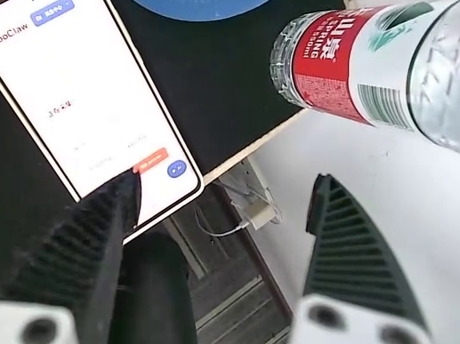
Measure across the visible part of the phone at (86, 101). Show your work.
Actual size ≈ 7.8 cm
Edges: (29, 133), (146, 69)
Size in the image = √((146 − 29)² + (133 − 69)²) = 133 px
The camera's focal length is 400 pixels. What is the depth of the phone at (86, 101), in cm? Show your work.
Depth = focal length × actual size / size in the image = 400 × 7.8 / 133 = 23.5 cm
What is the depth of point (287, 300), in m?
1.23
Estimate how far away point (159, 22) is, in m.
0.25
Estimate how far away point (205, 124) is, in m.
0.28
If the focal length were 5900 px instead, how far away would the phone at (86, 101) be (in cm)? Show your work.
Depth = focal length × actual size / size in the image = 5900 × 7.8 / 133 = 346.0 cm
